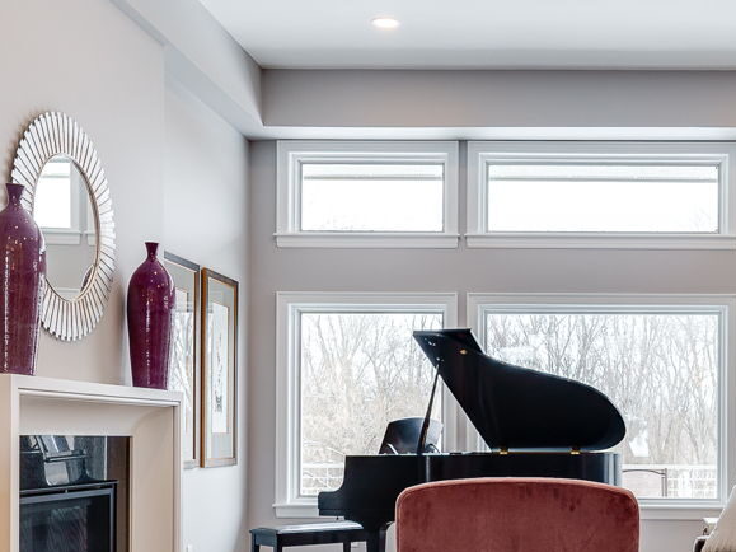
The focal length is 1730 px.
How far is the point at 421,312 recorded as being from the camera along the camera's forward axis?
11.7 meters

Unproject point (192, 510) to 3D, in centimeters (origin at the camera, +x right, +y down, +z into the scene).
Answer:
(-101, 134, 990)

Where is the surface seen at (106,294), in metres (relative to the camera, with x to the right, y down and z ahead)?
(-1.13, 0.08, 7.38)

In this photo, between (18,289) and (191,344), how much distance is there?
4.17m

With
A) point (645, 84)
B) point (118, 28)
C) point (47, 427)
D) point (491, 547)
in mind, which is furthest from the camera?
point (645, 84)

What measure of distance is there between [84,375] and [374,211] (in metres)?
4.81

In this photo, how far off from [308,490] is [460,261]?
184 cm

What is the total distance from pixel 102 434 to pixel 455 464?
2.45 meters

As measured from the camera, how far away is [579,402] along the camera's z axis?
30.2 ft

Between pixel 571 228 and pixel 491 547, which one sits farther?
pixel 571 228

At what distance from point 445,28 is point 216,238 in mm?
1897

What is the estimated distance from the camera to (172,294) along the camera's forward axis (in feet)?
25.7

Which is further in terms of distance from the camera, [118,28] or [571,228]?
[571,228]

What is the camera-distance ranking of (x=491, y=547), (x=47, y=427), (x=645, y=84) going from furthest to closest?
(x=645, y=84), (x=47, y=427), (x=491, y=547)

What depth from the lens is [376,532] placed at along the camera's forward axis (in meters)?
9.39

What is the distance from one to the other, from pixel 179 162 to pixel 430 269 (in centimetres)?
257

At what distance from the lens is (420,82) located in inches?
440

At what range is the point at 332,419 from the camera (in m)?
11.6

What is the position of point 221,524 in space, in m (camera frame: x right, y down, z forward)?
(-0.91, 1.54, 10.74)

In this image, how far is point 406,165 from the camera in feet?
38.4

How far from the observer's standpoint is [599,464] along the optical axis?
9.07 metres

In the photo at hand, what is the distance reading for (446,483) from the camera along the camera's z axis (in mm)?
4526
